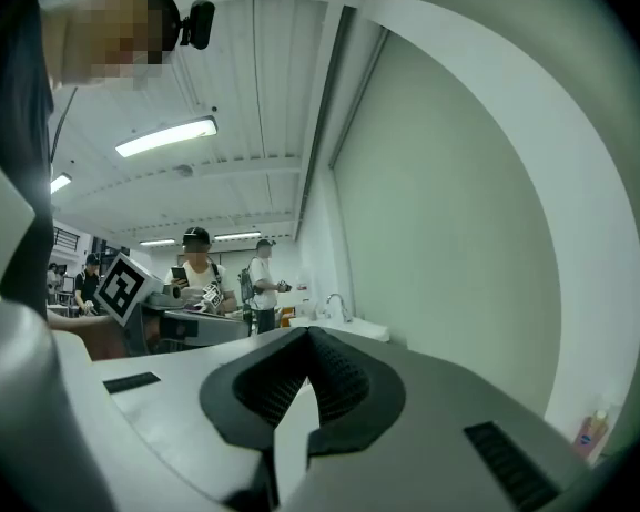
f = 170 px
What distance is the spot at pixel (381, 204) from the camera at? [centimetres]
113.8 centimetres
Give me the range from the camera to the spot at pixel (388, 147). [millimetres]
933 millimetres
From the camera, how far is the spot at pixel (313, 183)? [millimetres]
2395 millimetres
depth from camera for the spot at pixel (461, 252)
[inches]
23.4 inches
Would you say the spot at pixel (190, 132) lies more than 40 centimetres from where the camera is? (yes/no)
yes
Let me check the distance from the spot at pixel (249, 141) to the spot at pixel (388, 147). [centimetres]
168.4 centimetres
